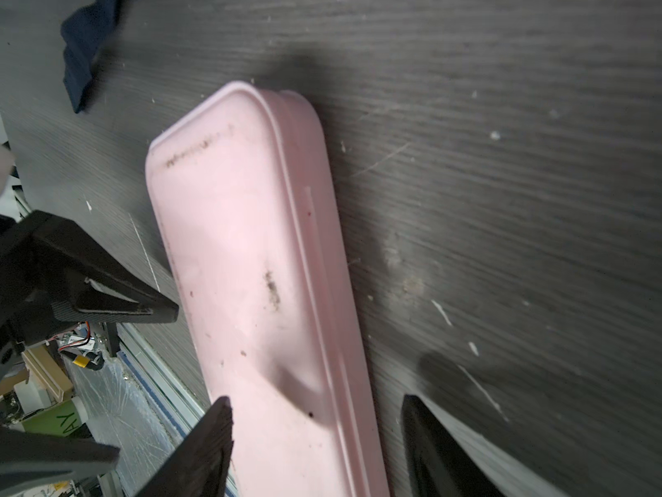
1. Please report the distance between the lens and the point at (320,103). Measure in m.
About 0.093 m
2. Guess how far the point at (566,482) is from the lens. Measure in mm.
About 79 mm
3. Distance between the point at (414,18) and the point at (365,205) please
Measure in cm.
About 4.8 cm
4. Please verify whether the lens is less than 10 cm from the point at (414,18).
Yes
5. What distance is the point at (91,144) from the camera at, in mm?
About 227 mm
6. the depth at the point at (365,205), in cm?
About 9.4 cm
